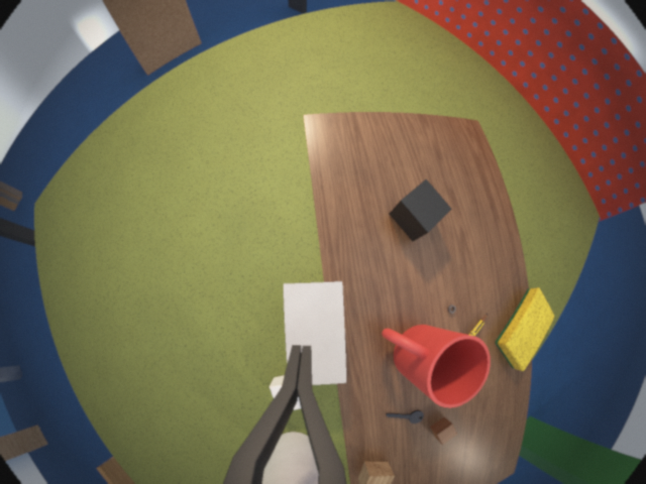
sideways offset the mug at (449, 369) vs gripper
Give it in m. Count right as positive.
0.152
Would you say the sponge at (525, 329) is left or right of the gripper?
right
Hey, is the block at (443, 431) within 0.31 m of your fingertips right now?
yep
